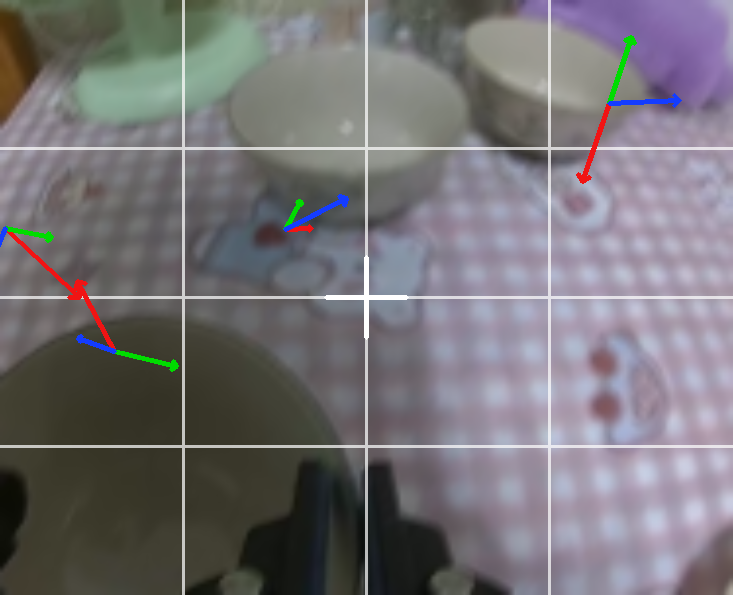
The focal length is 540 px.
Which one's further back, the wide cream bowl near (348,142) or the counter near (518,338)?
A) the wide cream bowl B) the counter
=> A
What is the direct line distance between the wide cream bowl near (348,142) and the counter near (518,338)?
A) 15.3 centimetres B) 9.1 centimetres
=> A
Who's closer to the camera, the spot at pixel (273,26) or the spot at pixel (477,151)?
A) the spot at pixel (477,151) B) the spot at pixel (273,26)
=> A
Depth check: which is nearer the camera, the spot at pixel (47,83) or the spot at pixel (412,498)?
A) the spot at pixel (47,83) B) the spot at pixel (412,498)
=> B
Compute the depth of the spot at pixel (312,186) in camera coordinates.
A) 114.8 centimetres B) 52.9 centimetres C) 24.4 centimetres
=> C
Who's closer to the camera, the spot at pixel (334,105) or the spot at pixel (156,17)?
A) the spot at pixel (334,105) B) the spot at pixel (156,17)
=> A
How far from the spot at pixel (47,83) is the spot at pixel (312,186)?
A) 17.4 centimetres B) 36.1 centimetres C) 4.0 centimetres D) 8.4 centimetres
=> B
